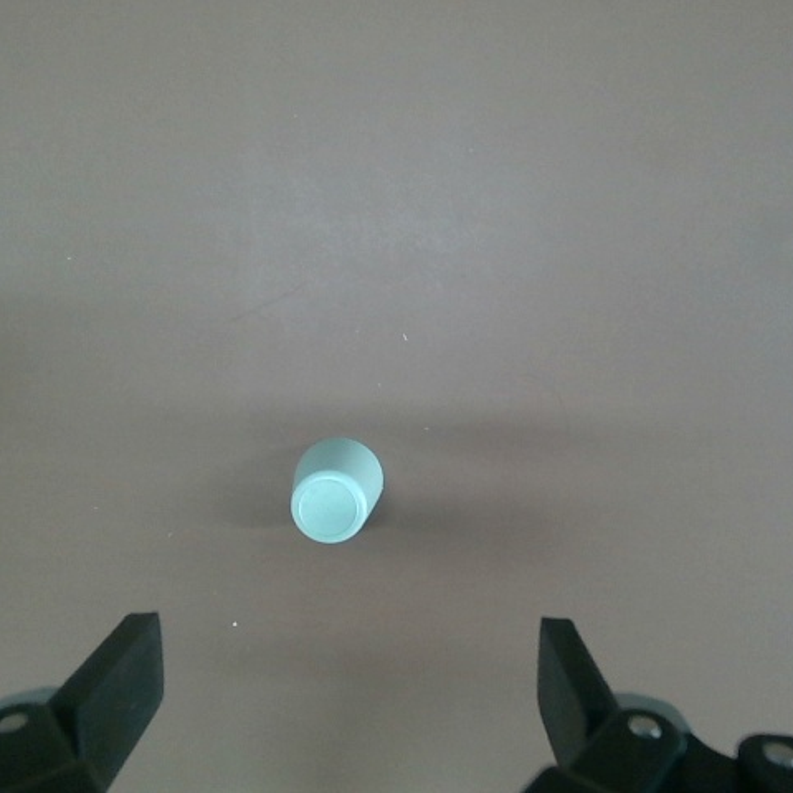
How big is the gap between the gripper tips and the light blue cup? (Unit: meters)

0.305 m.

